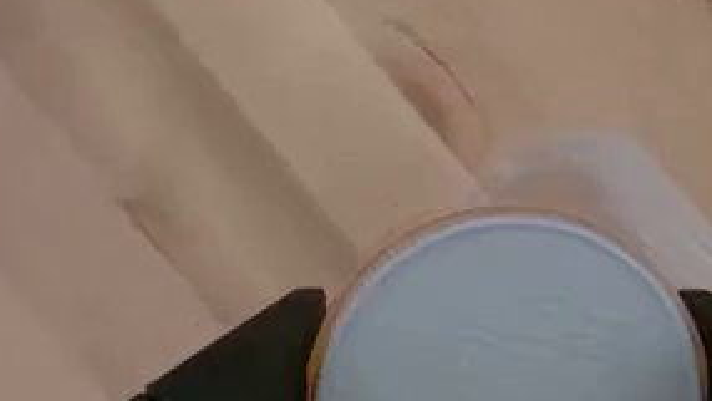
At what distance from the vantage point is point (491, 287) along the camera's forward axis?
0.09 m

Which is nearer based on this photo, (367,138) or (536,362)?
(536,362)

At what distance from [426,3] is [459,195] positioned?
2.27 inches

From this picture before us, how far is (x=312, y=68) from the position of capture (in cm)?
24.4

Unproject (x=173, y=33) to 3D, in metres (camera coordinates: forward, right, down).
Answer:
(0.250, -0.055, -0.051)

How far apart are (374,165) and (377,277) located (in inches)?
6.11

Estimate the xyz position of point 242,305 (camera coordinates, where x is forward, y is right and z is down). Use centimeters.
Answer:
(25.6, -3.4, 3.2)

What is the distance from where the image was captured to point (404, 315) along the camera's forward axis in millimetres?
90

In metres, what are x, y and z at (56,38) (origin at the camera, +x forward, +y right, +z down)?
(0.256, -0.092, -0.050)

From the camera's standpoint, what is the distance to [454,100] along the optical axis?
238mm

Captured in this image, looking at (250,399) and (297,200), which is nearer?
(250,399)

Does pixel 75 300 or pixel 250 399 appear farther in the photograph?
pixel 75 300

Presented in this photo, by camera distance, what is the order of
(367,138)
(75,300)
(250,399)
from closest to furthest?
(250,399), (367,138), (75,300)

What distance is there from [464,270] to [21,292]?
0.704 ft

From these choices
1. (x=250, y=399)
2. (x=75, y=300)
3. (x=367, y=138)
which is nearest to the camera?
(x=250, y=399)

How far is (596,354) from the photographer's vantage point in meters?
0.09

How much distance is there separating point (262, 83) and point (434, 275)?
16.7cm

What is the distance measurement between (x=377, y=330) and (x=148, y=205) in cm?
18.0

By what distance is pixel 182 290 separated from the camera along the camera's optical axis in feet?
0.85

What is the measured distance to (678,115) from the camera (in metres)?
0.23

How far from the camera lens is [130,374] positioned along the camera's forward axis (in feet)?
0.87

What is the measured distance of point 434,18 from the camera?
9.32 inches

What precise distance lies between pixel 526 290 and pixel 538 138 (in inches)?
6.02
